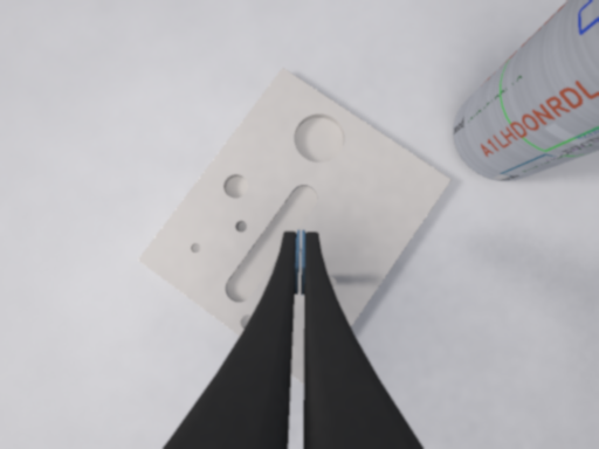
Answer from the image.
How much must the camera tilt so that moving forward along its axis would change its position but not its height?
~84°.
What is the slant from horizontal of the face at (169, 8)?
~0°.
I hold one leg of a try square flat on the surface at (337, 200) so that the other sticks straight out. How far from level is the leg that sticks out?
~90°.
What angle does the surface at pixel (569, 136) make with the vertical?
~0°.
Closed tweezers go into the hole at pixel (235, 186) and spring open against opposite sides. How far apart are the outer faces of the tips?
~1.6 centimetres.
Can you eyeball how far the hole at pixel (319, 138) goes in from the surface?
~0.6 centimetres.
